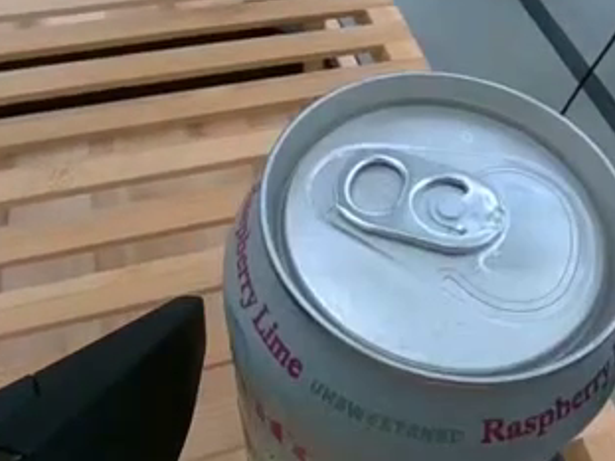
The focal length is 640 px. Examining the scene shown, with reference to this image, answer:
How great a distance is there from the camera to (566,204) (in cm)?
8.8

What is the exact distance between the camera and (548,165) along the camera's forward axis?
0.091 metres

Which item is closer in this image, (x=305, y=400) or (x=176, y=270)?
(x=305, y=400)

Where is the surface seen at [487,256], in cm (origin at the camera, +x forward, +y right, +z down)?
(8.2, 2.3, 0.3)

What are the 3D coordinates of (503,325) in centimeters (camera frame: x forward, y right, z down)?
(7.6, 2.4, 1.1)

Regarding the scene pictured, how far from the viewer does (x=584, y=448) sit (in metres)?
0.195

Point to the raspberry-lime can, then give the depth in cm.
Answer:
[434,313], 7.7 cm

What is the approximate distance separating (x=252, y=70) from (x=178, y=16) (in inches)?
1.71

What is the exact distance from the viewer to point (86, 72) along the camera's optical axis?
0.910 ft

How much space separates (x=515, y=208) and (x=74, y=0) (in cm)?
27.8

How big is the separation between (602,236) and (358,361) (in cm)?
3.9

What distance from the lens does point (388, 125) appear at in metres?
0.093

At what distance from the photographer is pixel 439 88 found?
9.5 cm

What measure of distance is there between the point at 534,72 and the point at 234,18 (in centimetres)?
167.1

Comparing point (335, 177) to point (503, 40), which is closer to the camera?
point (335, 177)

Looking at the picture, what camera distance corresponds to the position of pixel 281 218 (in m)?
0.084

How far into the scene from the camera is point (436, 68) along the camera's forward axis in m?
1.773

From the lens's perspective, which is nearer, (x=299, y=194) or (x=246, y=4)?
(x=299, y=194)
